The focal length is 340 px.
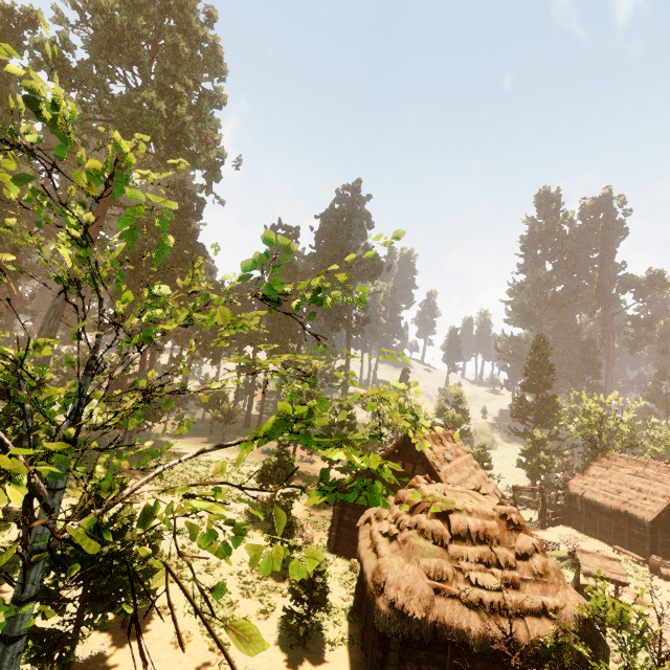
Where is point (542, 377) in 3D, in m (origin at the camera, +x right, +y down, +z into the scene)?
(31.29, 6.38, 50.44)

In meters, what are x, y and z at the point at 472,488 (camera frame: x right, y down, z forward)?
(6.06, 6.75, 14.74)

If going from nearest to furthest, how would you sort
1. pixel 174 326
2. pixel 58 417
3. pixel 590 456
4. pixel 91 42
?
pixel 174 326, pixel 91 42, pixel 590 456, pixel 58 417

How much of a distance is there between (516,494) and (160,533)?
32.1m

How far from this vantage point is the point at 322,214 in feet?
208

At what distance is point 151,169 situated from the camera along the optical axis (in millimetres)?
41312

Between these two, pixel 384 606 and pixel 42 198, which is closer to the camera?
pixel 42 198

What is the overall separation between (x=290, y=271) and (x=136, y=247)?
2355 centimetres

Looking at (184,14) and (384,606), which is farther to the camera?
(184,14)

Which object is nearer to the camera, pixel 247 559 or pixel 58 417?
pixel 247 559

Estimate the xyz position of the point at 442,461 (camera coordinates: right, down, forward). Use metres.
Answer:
(6.65, 7.82, 20.77)

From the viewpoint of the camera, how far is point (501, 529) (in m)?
11.7

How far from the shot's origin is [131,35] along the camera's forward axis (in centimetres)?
3262

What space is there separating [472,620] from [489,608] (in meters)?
0.62

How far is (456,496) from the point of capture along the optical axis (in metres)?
13.3

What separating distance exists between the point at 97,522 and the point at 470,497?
13190mm

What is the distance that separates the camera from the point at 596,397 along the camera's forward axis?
40.1m

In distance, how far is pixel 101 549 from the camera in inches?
391

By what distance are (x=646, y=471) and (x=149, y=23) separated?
6196cm

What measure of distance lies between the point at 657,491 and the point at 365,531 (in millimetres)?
29720

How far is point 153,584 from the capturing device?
4.04 metres

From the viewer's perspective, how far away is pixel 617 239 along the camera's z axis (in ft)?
259

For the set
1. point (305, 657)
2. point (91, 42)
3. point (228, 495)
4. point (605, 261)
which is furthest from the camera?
point (605, 261)
